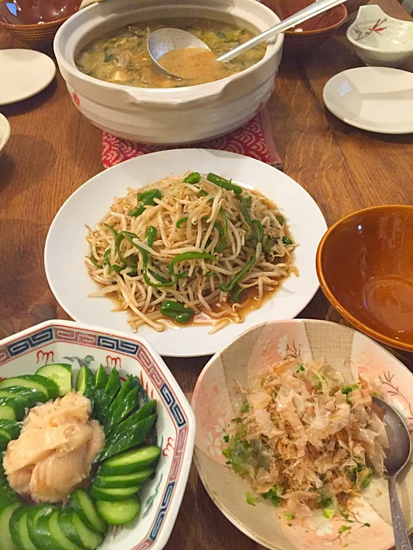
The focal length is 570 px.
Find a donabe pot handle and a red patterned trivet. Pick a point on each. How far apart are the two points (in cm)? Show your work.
Donabe pot handle: pixel (172, 99), depth ≈ 56.6 cm
Red patterned trivet: pixel (231, 142), depth ≈ 67.7 cm
Offset in the image plane ≈ 6.6 cm
Depth offset = 67.7 - 56.6 = 11.1 cm
Distance = √(offset in the image plane² + depth offset²) = √(6.6² + 11.1²) = 12.9 cm
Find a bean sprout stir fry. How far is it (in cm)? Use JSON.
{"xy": [189, 251], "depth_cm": 54.9}
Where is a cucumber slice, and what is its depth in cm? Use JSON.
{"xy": [130, 461], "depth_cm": 38.6}
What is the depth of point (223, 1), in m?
0.723
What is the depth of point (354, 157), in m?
0.681
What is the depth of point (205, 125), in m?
0.607
